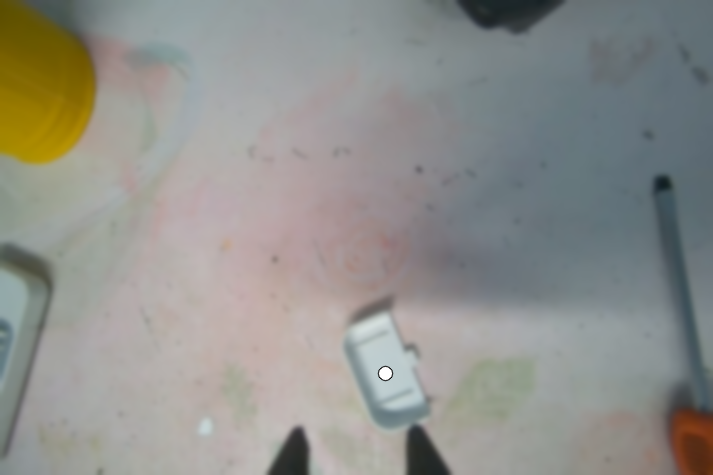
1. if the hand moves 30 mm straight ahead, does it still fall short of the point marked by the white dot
yes
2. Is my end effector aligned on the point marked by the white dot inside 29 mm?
no
